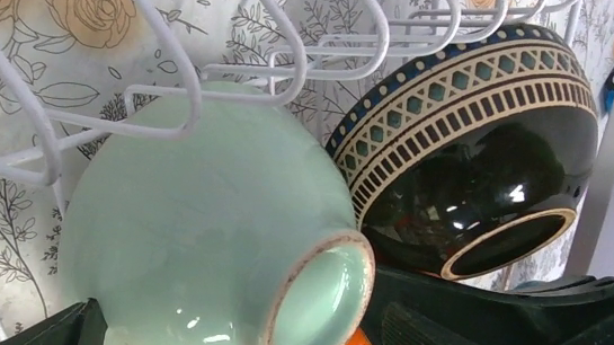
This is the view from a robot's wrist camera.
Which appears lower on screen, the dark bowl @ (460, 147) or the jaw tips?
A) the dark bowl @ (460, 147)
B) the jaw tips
B)
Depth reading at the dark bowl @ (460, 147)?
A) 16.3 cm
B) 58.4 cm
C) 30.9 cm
A)
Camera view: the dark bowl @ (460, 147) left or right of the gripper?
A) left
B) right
B)
